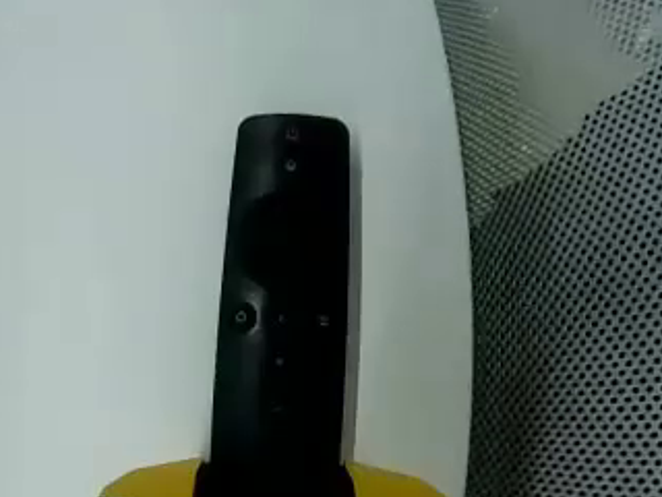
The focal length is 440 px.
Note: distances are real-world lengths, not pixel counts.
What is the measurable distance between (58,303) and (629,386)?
195mm

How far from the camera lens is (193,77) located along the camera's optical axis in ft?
0.521

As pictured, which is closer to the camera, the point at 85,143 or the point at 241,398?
the point at 241,398

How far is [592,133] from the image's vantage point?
132 mm

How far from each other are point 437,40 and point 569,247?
10.8cm

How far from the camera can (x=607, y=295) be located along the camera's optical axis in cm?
12.6

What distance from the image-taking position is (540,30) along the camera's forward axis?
14.8 cm

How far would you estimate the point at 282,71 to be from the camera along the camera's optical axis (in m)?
0.164

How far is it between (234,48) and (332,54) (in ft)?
0.133

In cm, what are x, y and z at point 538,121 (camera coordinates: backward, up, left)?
(-15.2, 4.9, -8.3)

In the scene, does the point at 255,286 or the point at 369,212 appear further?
the point at 369,212

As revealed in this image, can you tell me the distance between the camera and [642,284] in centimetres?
11.4

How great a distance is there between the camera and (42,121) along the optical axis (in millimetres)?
145

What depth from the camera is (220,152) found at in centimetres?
15.2

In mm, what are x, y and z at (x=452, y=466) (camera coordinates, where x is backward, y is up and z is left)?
(-134, -75, -44)

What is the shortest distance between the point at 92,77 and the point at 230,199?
95 millimetres

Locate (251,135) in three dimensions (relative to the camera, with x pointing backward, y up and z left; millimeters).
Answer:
(-128, 34, 24)

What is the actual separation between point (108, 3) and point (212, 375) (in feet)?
0.577

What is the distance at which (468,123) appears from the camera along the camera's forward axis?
17.9 cm

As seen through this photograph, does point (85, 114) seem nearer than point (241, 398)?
No

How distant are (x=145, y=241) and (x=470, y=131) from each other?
0.454 feet
